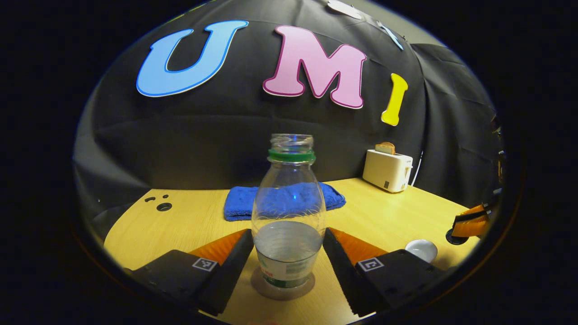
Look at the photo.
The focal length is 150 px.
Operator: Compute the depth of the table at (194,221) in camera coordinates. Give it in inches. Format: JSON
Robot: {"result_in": 10.5}
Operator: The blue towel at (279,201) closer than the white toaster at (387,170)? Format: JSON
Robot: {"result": true}
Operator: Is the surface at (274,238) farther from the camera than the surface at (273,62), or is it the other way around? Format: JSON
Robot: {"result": "surface at (273,62)"}
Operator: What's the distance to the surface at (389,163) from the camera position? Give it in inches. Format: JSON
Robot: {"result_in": 16.8}
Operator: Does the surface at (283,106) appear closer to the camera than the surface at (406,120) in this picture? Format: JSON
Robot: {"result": true}
